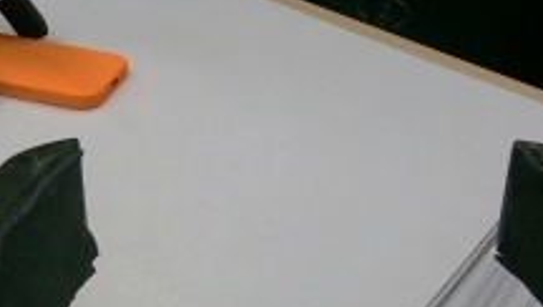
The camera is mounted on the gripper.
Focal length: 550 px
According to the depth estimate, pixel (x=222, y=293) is 24.1 cm from the camera.
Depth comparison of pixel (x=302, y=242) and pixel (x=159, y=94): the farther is pixel (x=159, y=94).
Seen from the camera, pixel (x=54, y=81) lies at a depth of 35.5 cm.
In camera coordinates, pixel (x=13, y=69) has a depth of 36.2 cm.
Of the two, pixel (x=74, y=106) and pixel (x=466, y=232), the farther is pixel (x=74, y=106).
